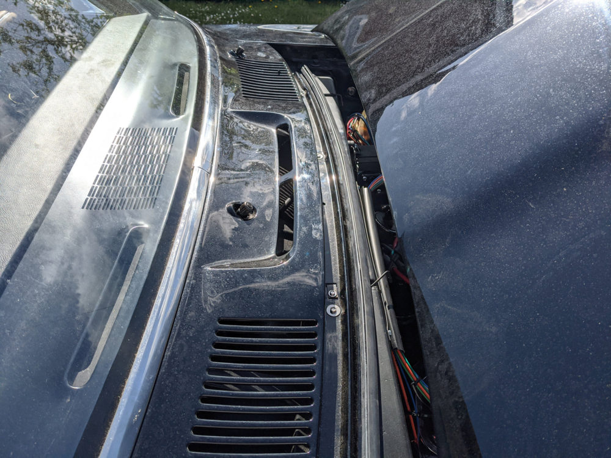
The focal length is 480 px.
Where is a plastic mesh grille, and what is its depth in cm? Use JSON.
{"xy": [132, 170], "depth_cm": 86.1}
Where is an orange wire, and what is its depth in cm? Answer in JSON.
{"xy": [405, 397], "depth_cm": 71.8}
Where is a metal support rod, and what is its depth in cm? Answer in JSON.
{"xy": [380, 268], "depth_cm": 84.5}
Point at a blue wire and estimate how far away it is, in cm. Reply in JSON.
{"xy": [411, 396], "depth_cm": 72.1}
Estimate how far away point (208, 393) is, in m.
0.674
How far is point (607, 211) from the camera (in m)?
0.636
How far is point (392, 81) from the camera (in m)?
1.053
